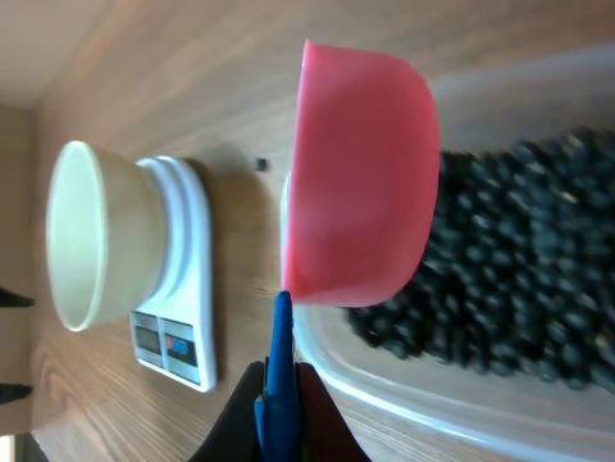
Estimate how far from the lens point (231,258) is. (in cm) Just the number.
35.8

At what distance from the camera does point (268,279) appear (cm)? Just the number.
32.2

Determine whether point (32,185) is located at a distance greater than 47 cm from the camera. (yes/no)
Yes.

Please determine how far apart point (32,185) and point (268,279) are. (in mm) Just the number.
895

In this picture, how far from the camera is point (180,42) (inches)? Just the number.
16.7

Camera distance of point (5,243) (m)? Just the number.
0.933

